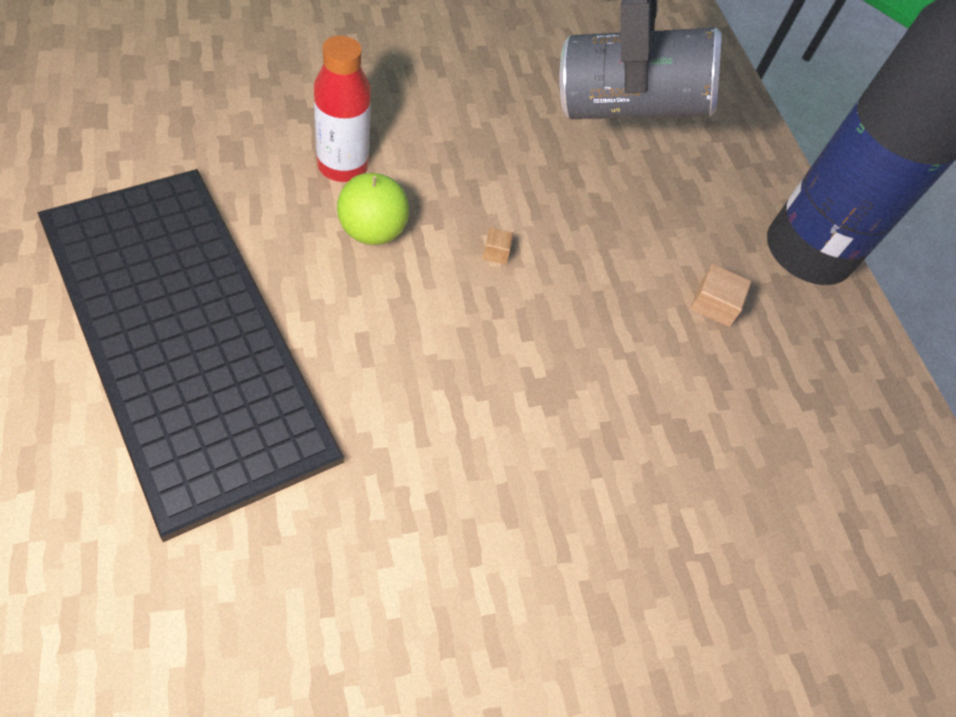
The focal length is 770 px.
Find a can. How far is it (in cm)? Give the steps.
Pixel: (668, 76)
Opposite edges: (561, 75), (718, 71)
Size in pixels = sqrt((718 - 561)^2 + (75 - 71)^2) = 157 px
Real size: about 12.0 cm
Depth = focal length * real size / size in pixels = 770 * 12.0 / 157 = 58.9 cm
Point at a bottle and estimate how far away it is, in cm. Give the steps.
Pixel: (342, 111)
Opposite edges: (315, 108), (370, 108)
Size in pixels = 370 - 315 = 55 px
Real size: about 4.5 cm
Depth = focal length * real size / size in pixels = 770 * 4.5 / 55 = 63.0 cm
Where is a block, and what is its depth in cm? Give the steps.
Pixel: (721, 295)
Opposite edges: (711, 317), (731, 272)
Size in pixels = sqrt((731 - 711)^2 + (317 - 272)^2) = 49 px
Real size: about 4.3 cm
Depth = focal length * real size / size in pixels = 770 * 4.3 / 49 = 67.6 cm
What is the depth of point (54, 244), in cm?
60.4
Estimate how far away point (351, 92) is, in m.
0.621
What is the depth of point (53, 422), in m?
0.544
